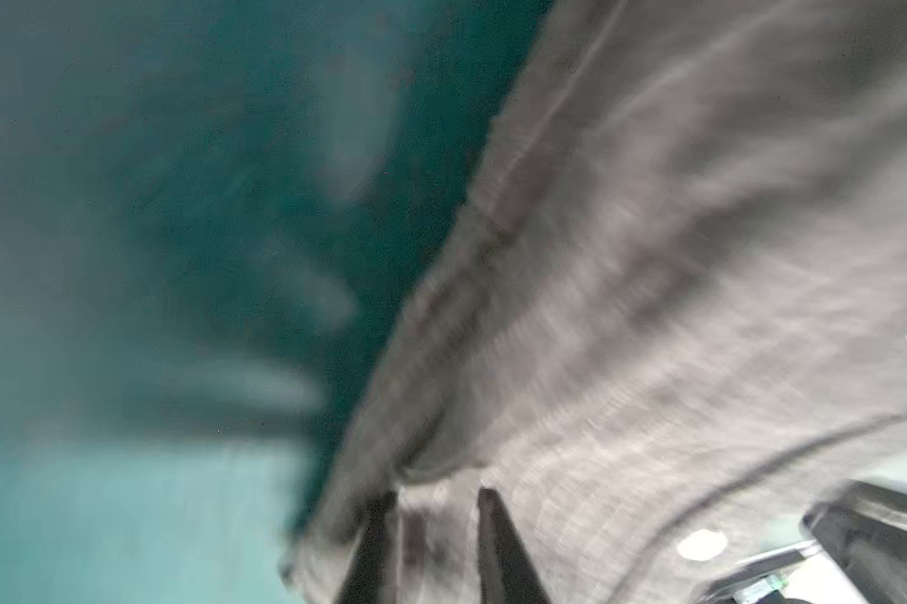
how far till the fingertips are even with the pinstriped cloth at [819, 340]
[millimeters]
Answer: 12 millimeters
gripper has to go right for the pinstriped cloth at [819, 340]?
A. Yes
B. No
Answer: A
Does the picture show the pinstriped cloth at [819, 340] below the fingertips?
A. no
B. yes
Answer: A
